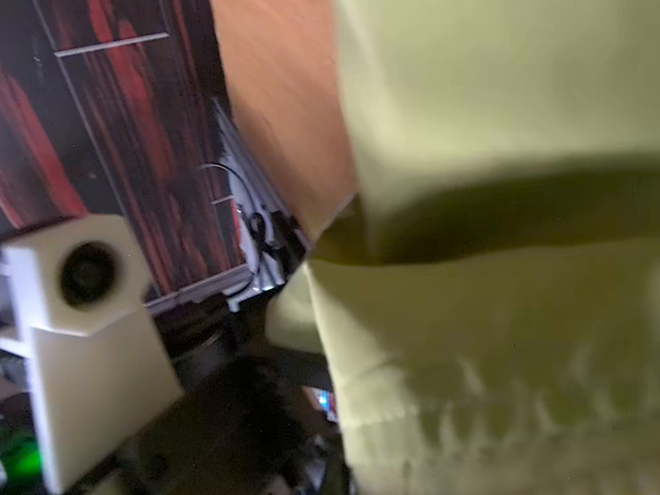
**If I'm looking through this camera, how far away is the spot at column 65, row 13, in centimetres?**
44.8

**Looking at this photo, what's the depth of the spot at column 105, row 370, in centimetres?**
16.7

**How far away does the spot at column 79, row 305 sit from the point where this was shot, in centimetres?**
15.4

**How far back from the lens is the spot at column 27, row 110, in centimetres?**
48.4

